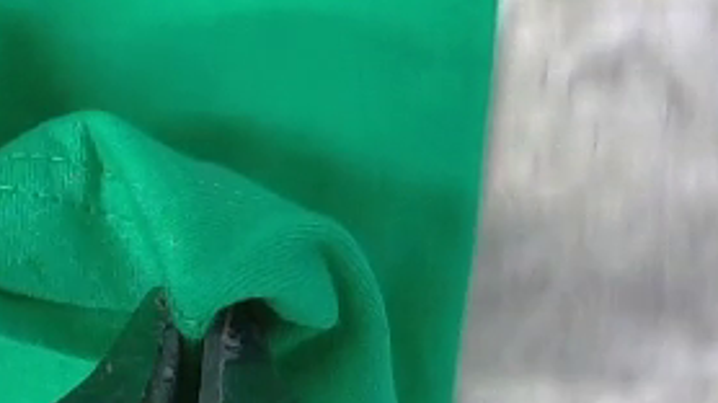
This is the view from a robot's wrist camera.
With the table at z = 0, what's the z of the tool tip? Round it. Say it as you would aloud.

Five centimetres.

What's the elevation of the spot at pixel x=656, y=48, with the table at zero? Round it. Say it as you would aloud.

Zero centimetres.

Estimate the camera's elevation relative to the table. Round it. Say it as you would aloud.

Nineteen centimetres.

